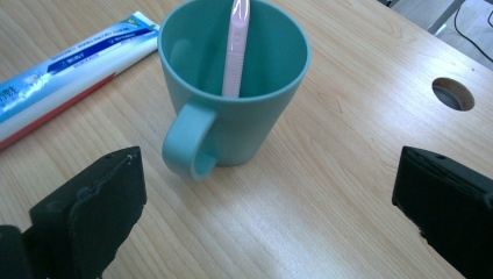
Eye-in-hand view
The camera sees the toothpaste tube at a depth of 0.19 meters.
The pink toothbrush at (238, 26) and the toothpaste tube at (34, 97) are 0.16 meters apart.
